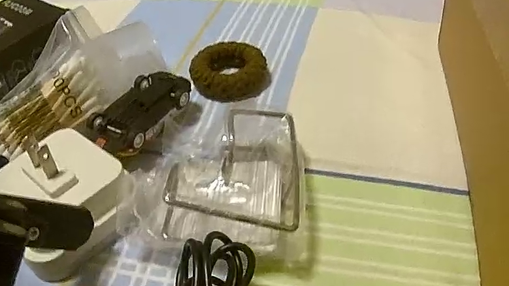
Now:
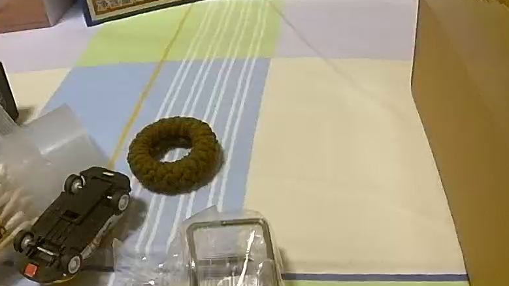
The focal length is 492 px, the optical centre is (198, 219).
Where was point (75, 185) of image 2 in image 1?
[143, 84]
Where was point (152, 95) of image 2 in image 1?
[213, 26]
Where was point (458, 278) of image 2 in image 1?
[460, 193]
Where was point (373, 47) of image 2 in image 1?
[409, 10]
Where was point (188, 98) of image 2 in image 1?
[244, 30]
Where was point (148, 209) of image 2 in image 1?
[203, 110]
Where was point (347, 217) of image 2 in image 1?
[371, 133]
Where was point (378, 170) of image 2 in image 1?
[401, 103]
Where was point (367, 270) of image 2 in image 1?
[383, 174]
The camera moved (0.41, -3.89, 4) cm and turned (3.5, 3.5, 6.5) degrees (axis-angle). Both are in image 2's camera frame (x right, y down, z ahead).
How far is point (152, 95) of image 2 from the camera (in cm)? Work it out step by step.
Same point in image 1: (213, 26)
Lens distortion: too large to triangulate
Depth by eye ≈ 30.3 cm
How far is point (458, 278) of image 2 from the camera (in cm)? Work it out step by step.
Same point in image 1: (460, 193)
Lens distortion: too large to triangulate
Depth by eye ≈ 18.8 cm
